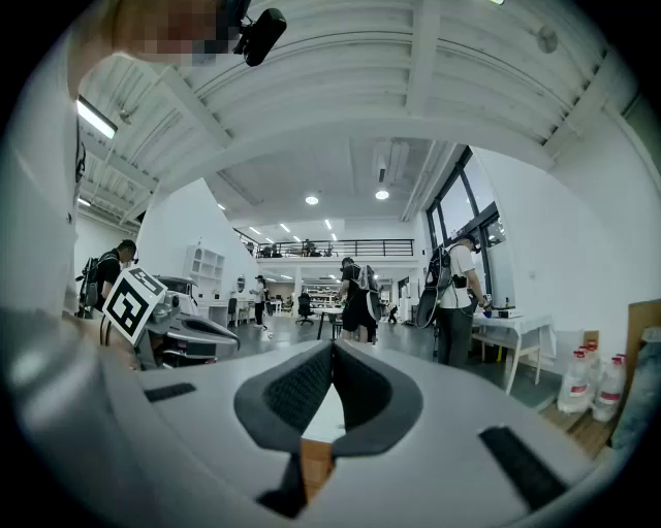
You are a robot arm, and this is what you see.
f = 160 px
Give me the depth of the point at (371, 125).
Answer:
3.5 feet.
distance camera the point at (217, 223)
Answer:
12.1 feet.
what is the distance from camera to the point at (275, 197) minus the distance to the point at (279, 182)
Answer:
3.2 feet.
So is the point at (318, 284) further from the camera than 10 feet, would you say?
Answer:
Yep.
